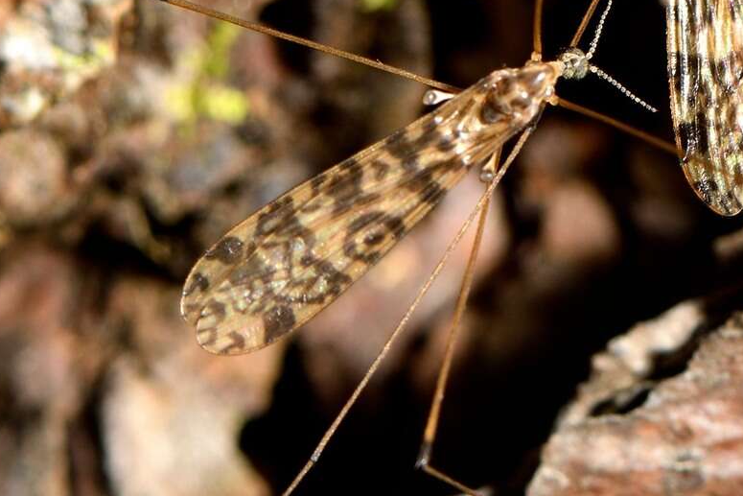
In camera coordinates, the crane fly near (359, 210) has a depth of 43 millimetres.
